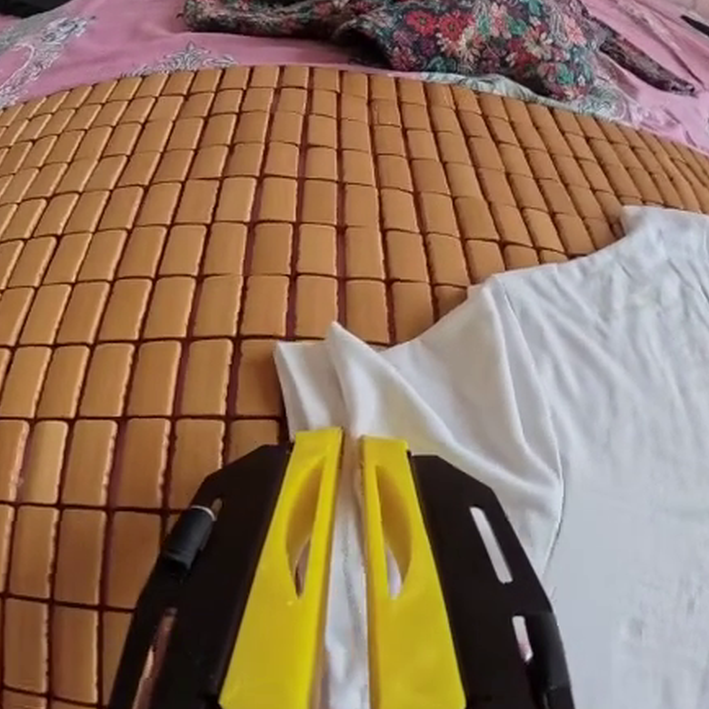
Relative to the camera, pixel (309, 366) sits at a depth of 227 mm.
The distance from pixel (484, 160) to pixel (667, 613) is 346 mm.
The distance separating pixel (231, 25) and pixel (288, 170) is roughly 288 mm.
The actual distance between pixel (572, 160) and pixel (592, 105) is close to 158 mm.
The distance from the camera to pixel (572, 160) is 380 mm.
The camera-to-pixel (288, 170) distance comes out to 315 mm.
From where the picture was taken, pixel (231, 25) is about 440 mm away.
